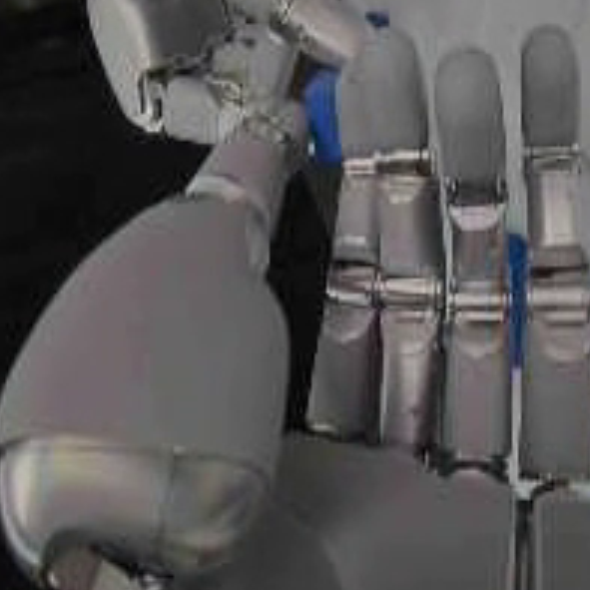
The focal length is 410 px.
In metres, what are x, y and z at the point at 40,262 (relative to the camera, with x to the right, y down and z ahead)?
(-0.498, -0.036, 0.719)

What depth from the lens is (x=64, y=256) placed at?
2.399ft

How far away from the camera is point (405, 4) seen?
8.79 inches

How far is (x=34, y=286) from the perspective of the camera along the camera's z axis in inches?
27.26

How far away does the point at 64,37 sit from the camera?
3.457ft

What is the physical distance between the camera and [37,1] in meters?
0.95

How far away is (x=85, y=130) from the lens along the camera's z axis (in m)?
0.91

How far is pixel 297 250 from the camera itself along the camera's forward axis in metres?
0.76

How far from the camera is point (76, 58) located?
3.396 feet

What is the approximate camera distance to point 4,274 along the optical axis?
0.70 metres

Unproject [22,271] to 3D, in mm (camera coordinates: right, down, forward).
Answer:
(-533, -20, 707)
